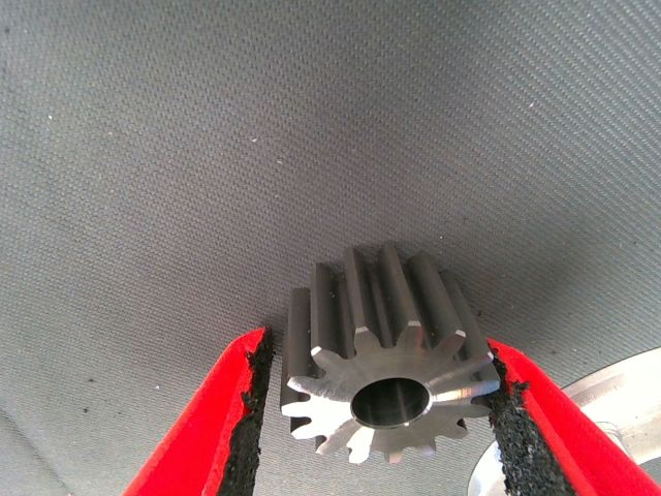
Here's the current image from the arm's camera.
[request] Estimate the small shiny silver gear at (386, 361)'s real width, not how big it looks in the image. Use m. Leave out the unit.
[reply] 0.041
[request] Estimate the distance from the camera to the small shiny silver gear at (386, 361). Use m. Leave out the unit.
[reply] 0.069
